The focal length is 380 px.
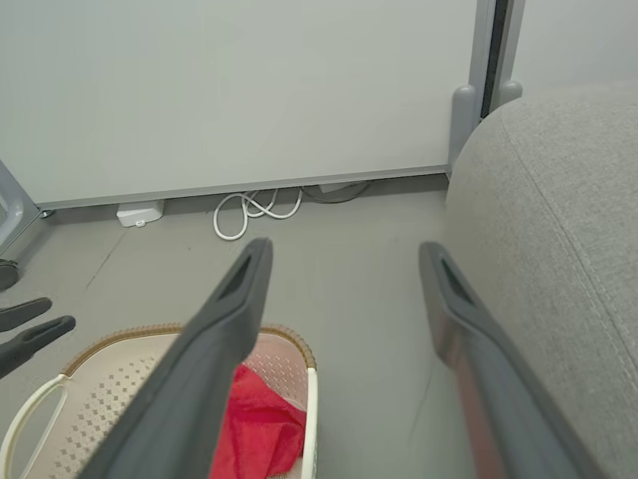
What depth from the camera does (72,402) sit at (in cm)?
42.6

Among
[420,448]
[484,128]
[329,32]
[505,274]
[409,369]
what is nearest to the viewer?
[505,274]

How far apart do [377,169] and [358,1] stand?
30.1 cm

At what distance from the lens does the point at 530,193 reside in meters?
0.267

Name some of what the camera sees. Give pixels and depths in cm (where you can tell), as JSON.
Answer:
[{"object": "white cable", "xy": [253, 206]}, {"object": "pale panel", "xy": [207, 75], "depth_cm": 63.7}]

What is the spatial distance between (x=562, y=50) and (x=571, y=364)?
0.597m

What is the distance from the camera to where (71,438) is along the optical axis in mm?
420

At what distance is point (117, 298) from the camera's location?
71.4 centimetres

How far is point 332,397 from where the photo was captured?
51.2 centimetres

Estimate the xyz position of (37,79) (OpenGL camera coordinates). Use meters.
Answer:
(-0.486, 0.276, -0.658)

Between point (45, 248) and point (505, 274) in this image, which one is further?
point (45, 248)

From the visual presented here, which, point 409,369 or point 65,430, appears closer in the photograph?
point 65,430

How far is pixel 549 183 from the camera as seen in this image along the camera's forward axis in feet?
0.845

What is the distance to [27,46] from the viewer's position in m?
0.620

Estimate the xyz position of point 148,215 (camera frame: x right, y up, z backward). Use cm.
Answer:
(-38.4, 5.5, -86.8)

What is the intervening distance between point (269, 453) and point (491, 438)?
39.1 cm

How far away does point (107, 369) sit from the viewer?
1.506 ft

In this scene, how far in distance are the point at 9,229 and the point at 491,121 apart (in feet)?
3.067
